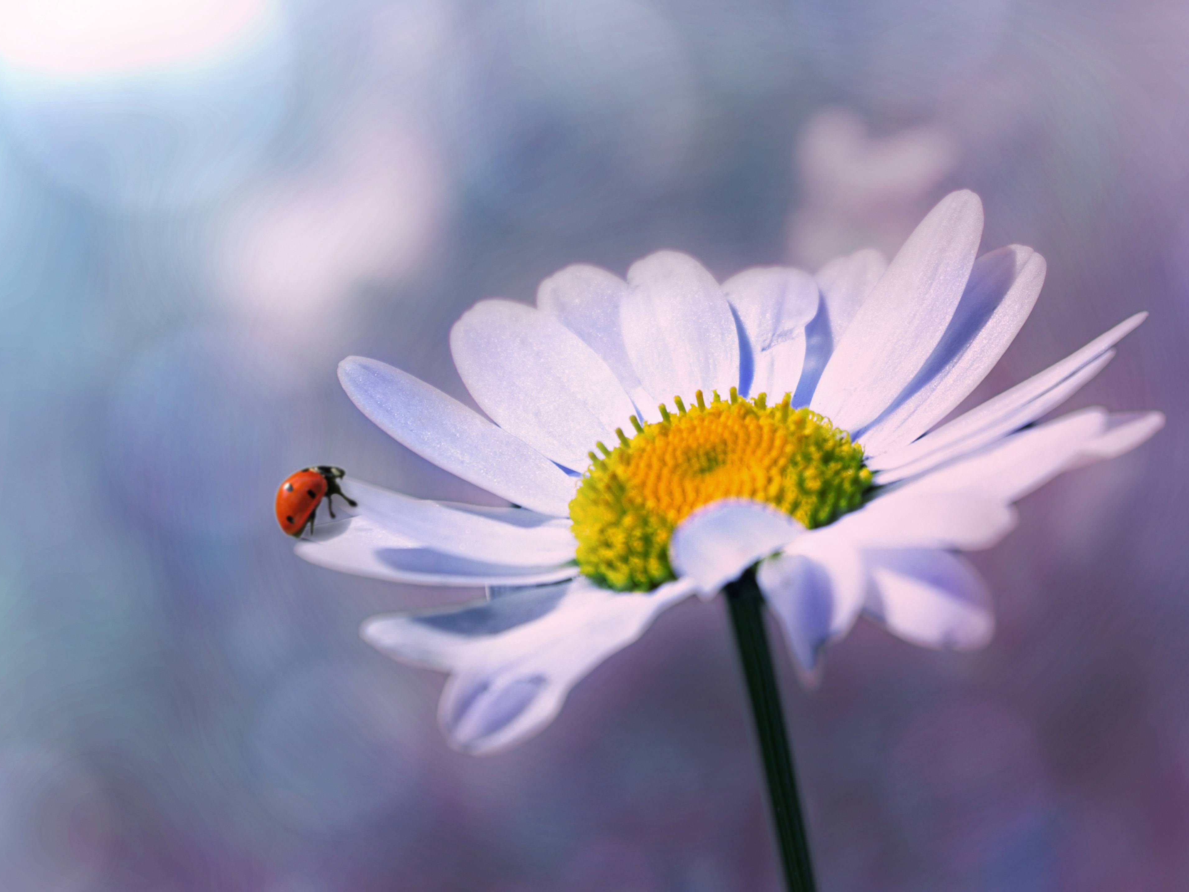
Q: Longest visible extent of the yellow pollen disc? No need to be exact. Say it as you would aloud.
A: sixteen millimetres
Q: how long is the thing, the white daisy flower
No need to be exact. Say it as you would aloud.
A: forty-seven millimetres
